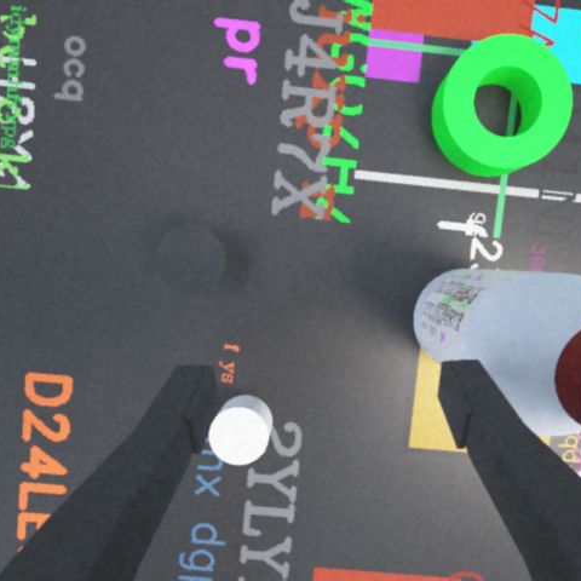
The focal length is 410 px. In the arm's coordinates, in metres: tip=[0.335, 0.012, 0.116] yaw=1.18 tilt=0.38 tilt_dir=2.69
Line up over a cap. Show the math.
Cap: at (241, 430)
Where the gripper would land: (322, 328)
Error right in the picture ≈ -0.040 m
Error up in the picture ≈ -0.045 m
Picture right, in the arm's axes = (cos(yaw), sin(yaw)) = (cos(1.18), sin(1.18)) = (0.381, 0.925)
Picture up, in the arm's axes = (-sin(yaw), cos(yaw)) = (-0.925, 0.381)
Move = error right * picture right + error up * picture up = -0.040 * (0.381, 0.925) + (-0.045) * (-0.925, 0.381) = (0.026, -0.054) m
New position = tip + move = (0.335, 0.012) + (0.026, -0.054) = (0.361, -0.042) m
Length of the move = sqrt(0.026^2 + (-0.054)^2) = 0.060 m
Lined up to begin with (within 0.02 m)? 0.060 >= 0.02, so no
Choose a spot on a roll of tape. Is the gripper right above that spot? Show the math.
Roll of tape: at (533, 95)
Where the gripper would land: (322, 328)
Error right in the picture ≈ 0.101 m
Error up in the picture ≈ 0.112 m
Picture right, in the arm's axes = (cos(yaw), sin(yaw)) = (cos(1.18), sin(1.18)) = (0.381, 0.925)
Picture up, in the arm's axes = (-sin(yaw), cos(yaw)) = (-0.925, 0.381)
Move = error right * picture right + error up * picture up = 0.101 * (0.381, 0.925) + 0.112 * (-0.925, 0.381) = (-0.065, 0.136) m
New position = tip + move = (0.335, 0.012) + (-0.065, 0.136) = (0.270, 0.148) m
Length of the move = sqrt((-0.065)^2 + 0.136^2) = 0.151 m
Lined up (within 0.02 m)? 0.151 >= 0.02, so no
